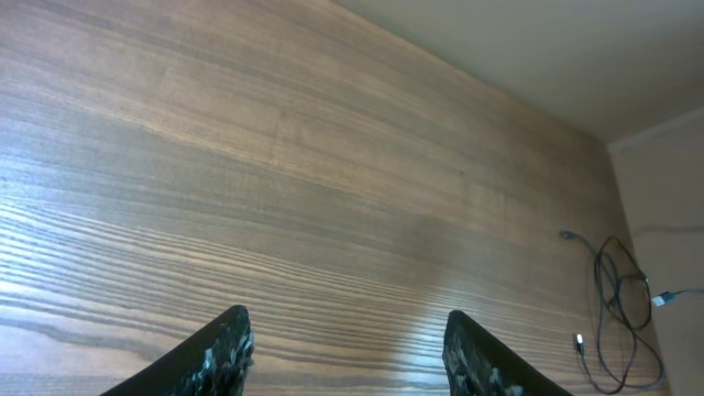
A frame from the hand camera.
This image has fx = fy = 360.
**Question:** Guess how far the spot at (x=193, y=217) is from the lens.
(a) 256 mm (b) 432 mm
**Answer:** b

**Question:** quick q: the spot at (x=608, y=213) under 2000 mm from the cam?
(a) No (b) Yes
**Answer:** b

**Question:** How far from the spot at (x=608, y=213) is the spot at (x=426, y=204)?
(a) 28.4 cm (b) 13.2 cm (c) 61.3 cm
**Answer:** c

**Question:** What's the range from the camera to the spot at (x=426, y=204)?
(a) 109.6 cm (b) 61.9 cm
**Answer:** b

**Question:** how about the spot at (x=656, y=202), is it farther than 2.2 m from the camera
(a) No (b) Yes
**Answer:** a

